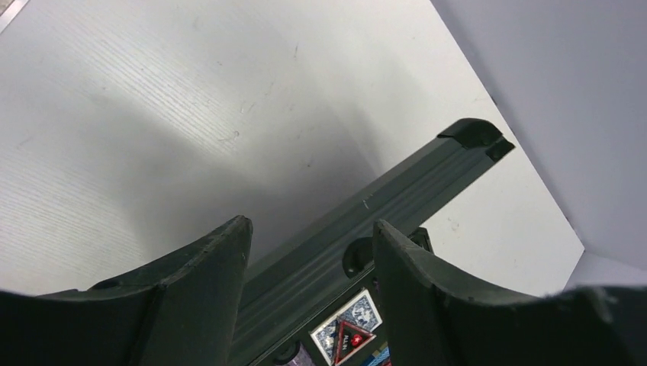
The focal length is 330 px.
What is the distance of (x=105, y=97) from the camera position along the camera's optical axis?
11.68 inches

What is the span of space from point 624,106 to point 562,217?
1.372ft

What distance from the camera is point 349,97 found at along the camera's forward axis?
0.421 meters

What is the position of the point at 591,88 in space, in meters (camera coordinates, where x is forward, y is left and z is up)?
(0.431, -0.357, 0.130)

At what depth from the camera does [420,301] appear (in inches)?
2.95

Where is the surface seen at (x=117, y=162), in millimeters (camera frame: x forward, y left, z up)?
(311, 194, 24)

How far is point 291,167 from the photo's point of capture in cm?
40.1

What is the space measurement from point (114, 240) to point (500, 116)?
60.4 centimetres

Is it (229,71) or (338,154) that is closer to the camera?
(229,71)

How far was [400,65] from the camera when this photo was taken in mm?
449

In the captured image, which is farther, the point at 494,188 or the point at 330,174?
the point at 494,188

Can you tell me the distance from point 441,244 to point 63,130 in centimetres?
53.8

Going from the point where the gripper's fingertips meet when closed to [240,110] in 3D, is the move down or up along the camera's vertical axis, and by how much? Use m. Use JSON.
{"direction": "up", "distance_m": 0.100}

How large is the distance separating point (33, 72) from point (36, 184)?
95mm

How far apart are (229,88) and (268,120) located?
5.4cm

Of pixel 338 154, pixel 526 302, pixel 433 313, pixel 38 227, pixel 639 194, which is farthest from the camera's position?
pixel 639 194

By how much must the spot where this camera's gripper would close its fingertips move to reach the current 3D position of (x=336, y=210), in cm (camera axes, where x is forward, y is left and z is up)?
(8.8, -1.6, 0.0)

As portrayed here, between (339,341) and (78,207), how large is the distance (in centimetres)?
31.9

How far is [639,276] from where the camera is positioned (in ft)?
2.607

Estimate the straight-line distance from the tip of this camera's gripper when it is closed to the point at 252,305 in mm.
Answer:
80

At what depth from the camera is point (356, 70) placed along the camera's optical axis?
0.417 metres

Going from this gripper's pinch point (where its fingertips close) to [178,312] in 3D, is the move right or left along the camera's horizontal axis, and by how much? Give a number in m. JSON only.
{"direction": "left", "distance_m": 0.028}

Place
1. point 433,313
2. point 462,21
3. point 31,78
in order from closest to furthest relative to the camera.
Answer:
point 433,313
point 31,78
point 462,21

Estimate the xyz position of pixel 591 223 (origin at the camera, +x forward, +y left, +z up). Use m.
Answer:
(0.728, -0.603, -0.080)

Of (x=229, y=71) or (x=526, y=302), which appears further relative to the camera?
(x=229, y=71)

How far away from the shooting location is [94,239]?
315mm

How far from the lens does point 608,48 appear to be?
372 millimetres
